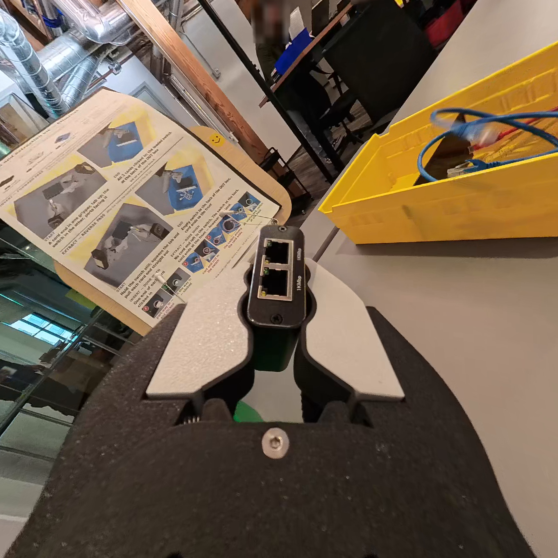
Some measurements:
What is the depth value of the surface at column 283, row 250? 0.107m
Taking depth into account, what's the distance between the surface at column 283, row 250 and the surface at column 426, row 300? 0.250m
What's the z-distance of the surface at column 145, row 19 from the camera? 2.194m
Which one is deeper in the image, the surface at column 53, row 198 or the surface at column 186, row 343? The surface at column 53, row 198
Say the depth of the surface at column 426, row 300. 0.281m
